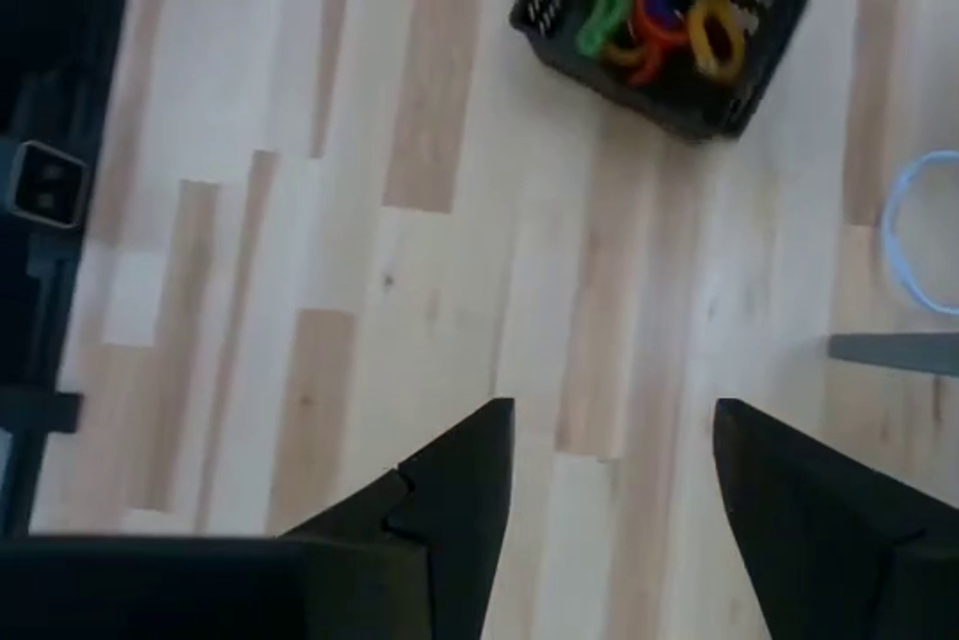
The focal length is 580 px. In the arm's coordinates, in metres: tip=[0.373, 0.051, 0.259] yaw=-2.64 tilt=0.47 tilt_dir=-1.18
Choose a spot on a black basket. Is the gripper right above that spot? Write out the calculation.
Black basket: at (704, 109)
Going straight down, the gripper lands at: (553, 395)
Gap right in the image ~ 0.094 m
Gap up in the image ~ 0.181 m
Image right, in the arm's axes = (cos(yaw), sin(yaw)) = (cos(-2.64), sin(-2.64)) = (-0.877, -0.481)
Image up, in the arm's axes = (-sin(yaw), cos(yaw)) = (0.481, -0.877)
Move = gap right * image right + gap up * image up = 0.094 * (-0.877, -0.481) + 0.181 * (0.481, -0.877) = (0.005, -0.204) m
New position = tip + move = (0.373, 0.051) + (0.005, -0.204) = (0.378, -0.153) m
Length of the move = sqrt(0.005**2 + (-0.204)**2) = 0.204 m
Lined up (within 0.02 m)? 0.204 >= 0.02, so no
